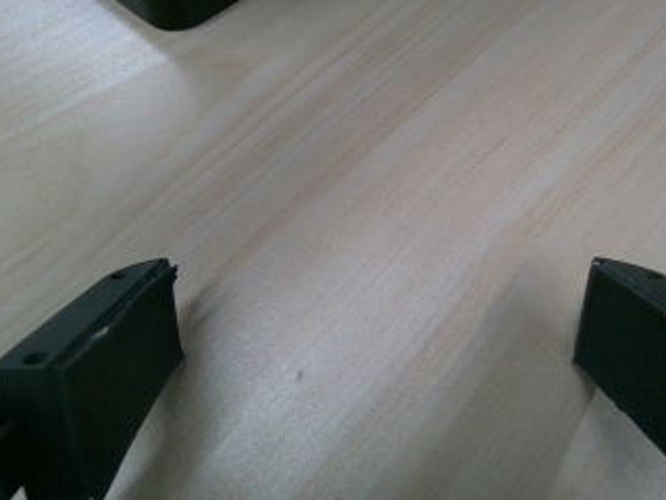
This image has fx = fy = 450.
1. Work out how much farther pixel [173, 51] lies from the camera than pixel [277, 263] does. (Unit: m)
0.034
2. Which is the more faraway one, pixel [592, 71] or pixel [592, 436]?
pixel [592, 71]
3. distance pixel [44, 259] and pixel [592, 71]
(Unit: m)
0.166
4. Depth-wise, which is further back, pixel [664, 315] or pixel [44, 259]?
pixel [44, 259]
